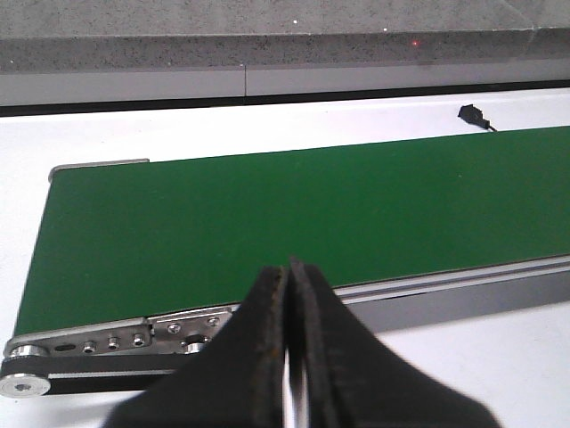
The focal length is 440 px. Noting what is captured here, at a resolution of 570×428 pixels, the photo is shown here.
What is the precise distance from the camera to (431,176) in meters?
0.384

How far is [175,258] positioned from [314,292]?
22.2 centimetres

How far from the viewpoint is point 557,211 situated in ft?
1.170

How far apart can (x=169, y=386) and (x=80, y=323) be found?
0.237 meters

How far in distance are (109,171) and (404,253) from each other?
246mm

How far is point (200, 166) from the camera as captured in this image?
1.239ft

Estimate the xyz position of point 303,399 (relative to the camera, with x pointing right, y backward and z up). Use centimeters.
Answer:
(0.4, -10.5, -4.9)

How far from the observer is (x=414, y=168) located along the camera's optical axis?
391mm

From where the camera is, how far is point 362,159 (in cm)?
39.8

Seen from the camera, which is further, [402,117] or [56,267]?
[402,117]

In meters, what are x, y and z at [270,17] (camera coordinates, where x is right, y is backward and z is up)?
(-0.019, -0.538, 0.217)

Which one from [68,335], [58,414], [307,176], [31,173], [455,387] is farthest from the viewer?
[31,173]

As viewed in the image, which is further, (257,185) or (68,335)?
(257,185)

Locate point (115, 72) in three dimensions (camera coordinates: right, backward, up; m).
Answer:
(-0.199, -0.513, 0.142)

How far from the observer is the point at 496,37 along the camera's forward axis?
22.12 inches

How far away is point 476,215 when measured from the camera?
0.352 m

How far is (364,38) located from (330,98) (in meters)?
0.093

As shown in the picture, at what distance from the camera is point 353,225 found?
0.338 metres

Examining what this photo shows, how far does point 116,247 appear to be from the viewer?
0.311m

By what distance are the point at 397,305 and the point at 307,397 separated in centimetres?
30.8

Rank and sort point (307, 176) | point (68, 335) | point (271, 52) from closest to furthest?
1. point (68, 335)
2. point (307, 176)
3. point (271, 52)

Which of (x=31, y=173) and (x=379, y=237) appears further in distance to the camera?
(x=31, y=173)

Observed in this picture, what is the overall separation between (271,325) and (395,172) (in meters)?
0.321
